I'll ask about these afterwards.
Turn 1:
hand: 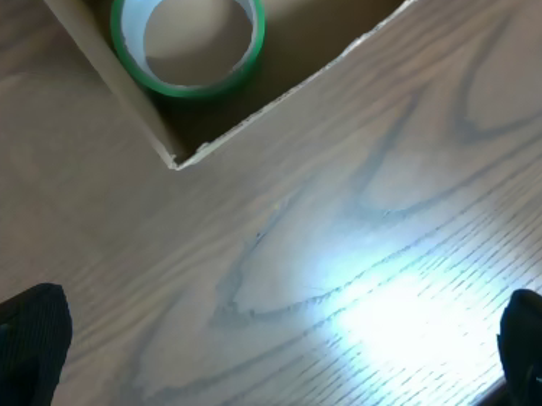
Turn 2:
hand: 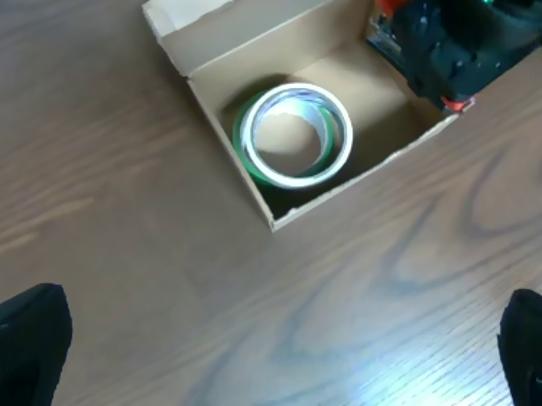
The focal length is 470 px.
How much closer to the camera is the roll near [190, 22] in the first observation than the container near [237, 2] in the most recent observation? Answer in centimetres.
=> 17.2 cm
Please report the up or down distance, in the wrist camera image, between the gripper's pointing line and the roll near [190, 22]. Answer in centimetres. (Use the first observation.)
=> up: 0.7 cm
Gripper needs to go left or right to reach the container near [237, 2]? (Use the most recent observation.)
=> left
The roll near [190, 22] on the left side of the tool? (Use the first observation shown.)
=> yes
